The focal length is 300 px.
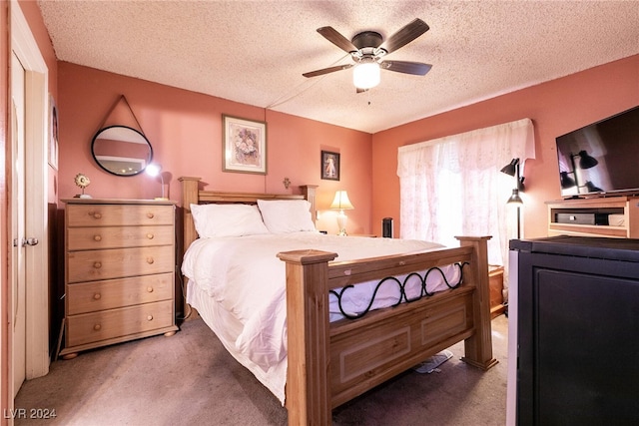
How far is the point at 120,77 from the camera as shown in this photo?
2.89 metres

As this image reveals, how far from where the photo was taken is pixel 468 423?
1.49 m

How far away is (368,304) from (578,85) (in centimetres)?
307

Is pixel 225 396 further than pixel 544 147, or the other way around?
pixel 544 147

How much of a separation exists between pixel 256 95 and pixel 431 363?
122 inches

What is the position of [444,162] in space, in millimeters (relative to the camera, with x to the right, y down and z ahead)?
(1634, -664, 3904)

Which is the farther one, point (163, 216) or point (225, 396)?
point (163, 216)

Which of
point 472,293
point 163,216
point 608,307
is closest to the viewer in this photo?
point 608,307

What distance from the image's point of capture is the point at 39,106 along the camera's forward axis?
1.94 meters

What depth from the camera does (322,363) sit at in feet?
4.10

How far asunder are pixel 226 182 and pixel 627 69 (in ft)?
12.9

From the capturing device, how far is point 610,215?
86.8 inches

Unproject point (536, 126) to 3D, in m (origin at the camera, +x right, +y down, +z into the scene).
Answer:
(2.27, -0.91, 3.12)

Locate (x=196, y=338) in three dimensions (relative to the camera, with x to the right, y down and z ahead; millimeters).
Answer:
(-1041, 1062, 2527)

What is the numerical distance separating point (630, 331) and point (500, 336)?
224 centimetres

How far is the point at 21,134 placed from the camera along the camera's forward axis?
6.00 ft

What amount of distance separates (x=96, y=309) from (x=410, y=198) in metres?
3.78

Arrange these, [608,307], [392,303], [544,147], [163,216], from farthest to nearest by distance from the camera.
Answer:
1. [544,147]
2. [163,216]
3. [392,303]
4. [608,307]

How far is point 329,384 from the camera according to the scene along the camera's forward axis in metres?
1.28

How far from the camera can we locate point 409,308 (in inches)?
64.8

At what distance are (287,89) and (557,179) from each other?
2917mm

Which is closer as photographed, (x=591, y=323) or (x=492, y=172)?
(x=591, y=323)

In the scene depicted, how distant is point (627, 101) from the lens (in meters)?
2.56
